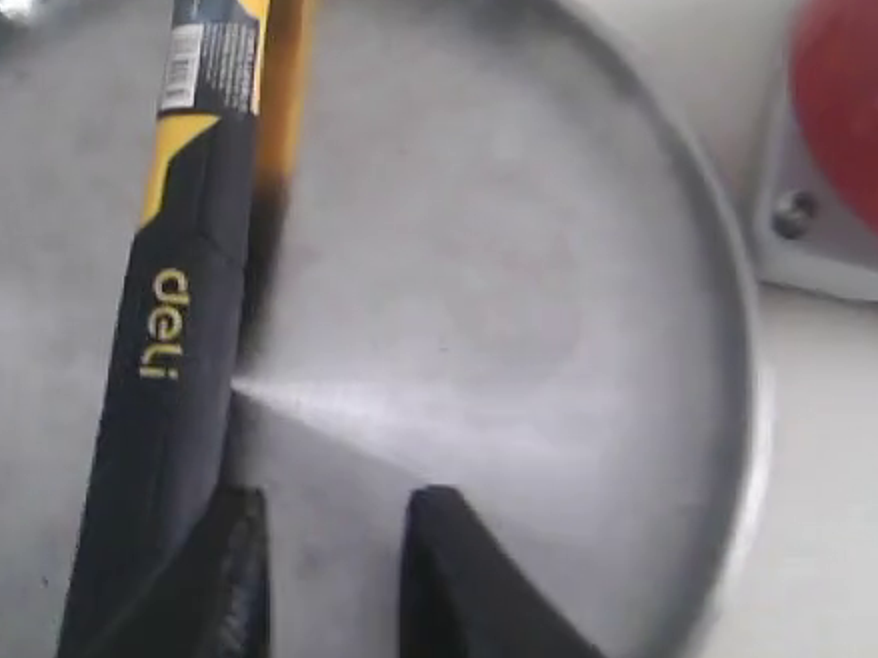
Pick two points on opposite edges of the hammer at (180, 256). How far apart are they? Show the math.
True span ≈ 2.9 cm
Opposite edges: (130, 249), (245, 267)
Apparent span = √((245 − 130)² + (267 − 249)²) = 116 px
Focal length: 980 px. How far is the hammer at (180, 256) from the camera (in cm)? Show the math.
Depth = focal length × true span / apparent span = 980 × 2.9 / 116 = 24.5 cm
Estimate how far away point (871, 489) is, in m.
0.227
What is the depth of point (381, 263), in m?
0.263
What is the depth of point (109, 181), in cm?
28.5
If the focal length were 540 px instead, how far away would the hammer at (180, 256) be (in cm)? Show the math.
Depth = focal length × true span / apparent span = 540 × 2.9 / 116 = 13.5 cm
